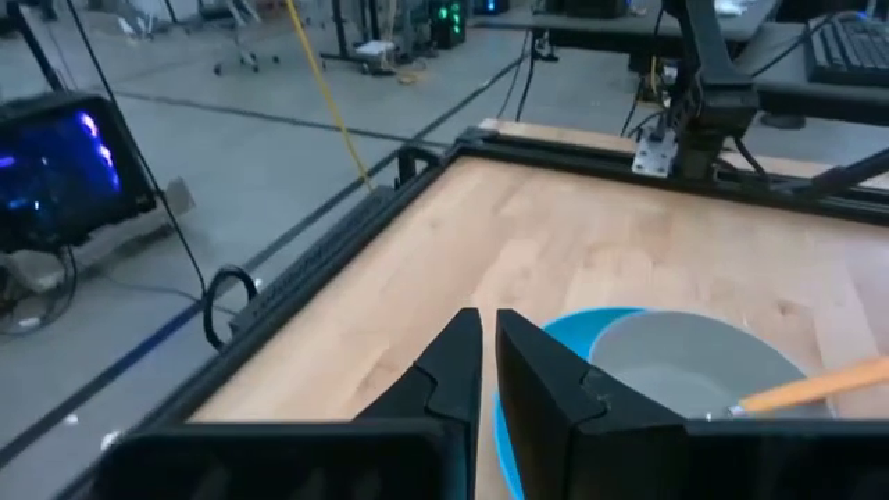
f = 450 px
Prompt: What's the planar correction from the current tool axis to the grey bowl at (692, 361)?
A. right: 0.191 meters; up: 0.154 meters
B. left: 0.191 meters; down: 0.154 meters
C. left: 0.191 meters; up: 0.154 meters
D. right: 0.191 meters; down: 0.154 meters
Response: D

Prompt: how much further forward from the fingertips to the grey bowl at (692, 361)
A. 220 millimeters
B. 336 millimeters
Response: A

